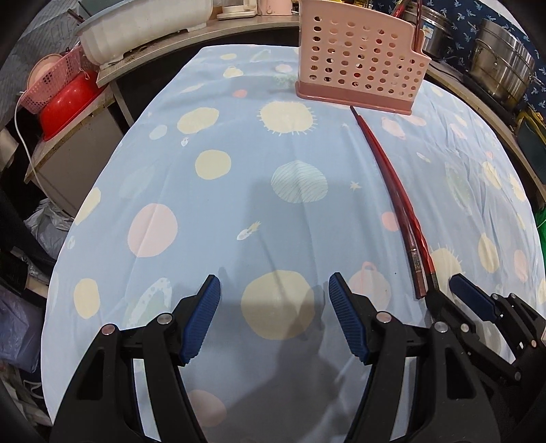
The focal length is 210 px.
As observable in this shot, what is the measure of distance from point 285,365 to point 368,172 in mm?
177

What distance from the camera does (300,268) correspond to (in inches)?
5.54

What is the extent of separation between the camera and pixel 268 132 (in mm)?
209

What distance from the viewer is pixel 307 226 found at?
157mm

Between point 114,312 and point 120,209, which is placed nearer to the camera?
point 114,312

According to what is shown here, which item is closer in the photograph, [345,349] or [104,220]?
[345,349]

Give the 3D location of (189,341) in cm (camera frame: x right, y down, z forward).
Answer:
(-3.3, 4.8, 6.8)

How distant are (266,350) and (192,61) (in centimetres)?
49.1

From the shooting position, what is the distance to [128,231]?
5.82 inches

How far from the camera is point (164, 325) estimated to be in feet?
0.223

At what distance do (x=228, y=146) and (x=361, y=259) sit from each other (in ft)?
0.525

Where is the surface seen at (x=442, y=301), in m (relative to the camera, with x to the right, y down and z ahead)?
(0.124, 0.059, 0.109)

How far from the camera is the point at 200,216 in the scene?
15.9cm

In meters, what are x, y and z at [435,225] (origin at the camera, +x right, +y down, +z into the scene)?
(0.155, 0.004, 0.156)

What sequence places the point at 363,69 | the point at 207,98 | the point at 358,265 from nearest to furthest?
the point at 358,265
the point at 363,69
the point at 207,98

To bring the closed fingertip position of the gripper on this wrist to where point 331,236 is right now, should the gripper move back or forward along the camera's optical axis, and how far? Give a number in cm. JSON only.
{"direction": "forward", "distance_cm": 2.2}

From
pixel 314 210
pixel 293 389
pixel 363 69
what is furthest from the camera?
pixel 363 69

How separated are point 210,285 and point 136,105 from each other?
572mm

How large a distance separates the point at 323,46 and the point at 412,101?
0.525 feet

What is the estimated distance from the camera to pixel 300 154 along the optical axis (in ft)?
0.635

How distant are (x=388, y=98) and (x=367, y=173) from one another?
15.8 centimetres

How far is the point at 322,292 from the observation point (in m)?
0.132

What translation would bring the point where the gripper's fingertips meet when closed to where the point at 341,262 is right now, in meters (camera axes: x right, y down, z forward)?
(0.048, -0.005, 0.012)

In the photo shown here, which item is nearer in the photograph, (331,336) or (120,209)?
(331,336)

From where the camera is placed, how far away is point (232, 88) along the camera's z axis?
0.849ft

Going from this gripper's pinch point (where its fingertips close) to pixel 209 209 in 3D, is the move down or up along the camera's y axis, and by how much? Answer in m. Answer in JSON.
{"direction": "up", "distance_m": 0.044}

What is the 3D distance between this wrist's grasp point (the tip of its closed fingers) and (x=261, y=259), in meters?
0.018
